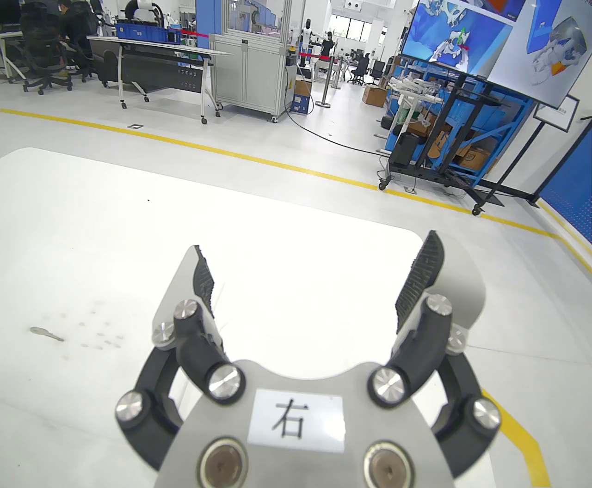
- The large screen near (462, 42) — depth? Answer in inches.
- roughly 57.5 in
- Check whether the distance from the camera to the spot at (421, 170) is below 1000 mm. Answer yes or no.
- no
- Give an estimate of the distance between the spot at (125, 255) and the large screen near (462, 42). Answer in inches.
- roughly 91.5 in
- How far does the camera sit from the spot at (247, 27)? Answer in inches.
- roughly 97.5 in
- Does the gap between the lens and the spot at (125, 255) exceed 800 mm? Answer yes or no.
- no
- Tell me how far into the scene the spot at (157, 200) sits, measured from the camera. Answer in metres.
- roughly 0.425 m
